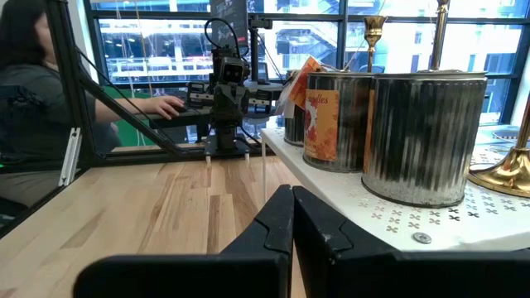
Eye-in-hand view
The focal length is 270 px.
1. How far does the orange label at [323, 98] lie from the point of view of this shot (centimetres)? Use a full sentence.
From where the picture was taken, the orange label at [323, 98] is about 24.5 centimetres away.
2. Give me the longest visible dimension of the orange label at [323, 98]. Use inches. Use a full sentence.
Lengthwise, the orange label at [323, 98] comes in at around 2.6 inches.
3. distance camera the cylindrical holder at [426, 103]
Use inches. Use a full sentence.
The cylindrical holder at [426, 103] appears at a camera distance of 6.8 inches.
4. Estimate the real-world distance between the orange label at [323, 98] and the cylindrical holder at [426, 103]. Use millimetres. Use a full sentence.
The vector from the orange label at [323, 98] to the cylindrical holder at [426, 103] has a length of 91 millimetres.
